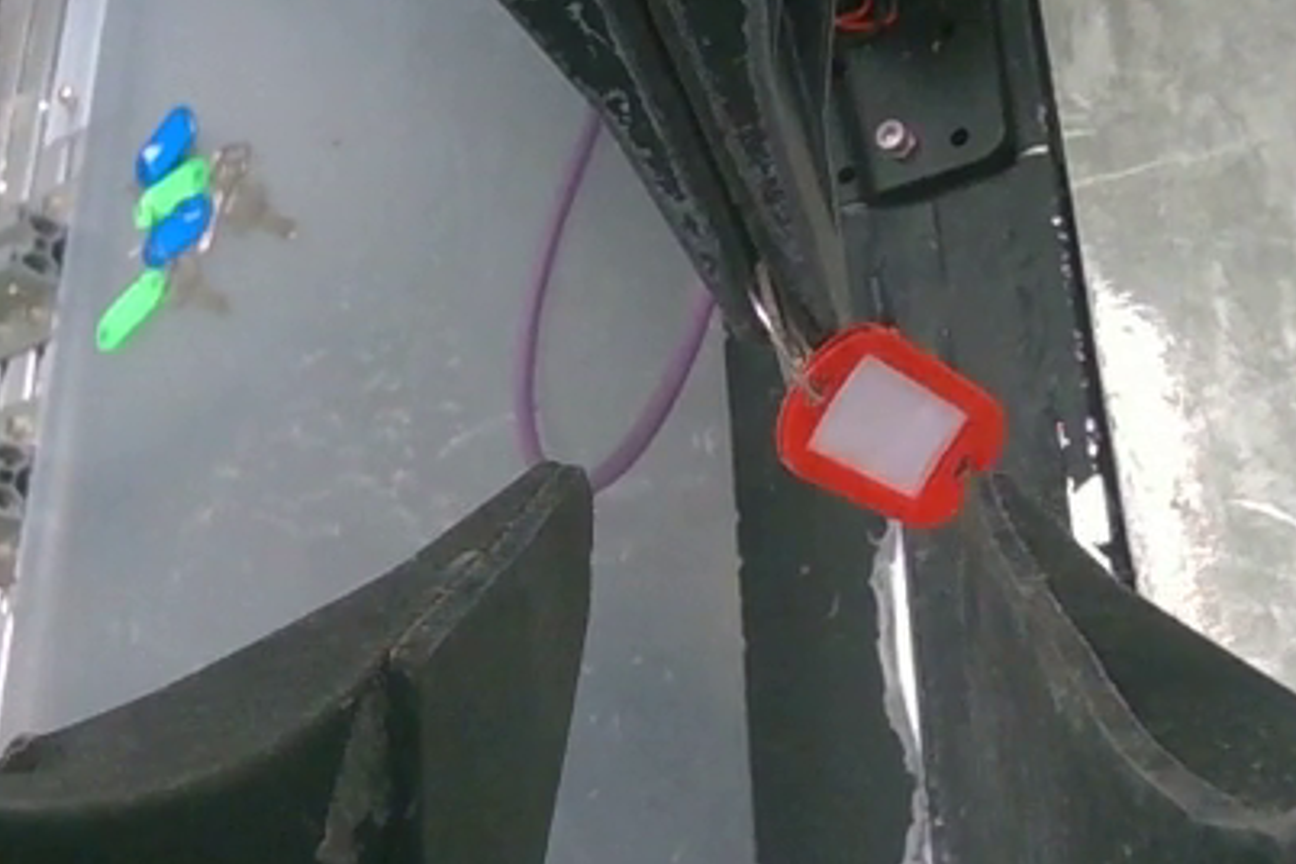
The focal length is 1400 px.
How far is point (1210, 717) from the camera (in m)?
0.081
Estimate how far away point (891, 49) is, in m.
0.462
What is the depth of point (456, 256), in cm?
54.1
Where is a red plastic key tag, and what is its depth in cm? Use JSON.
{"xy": [884, 423], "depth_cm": 18.5}
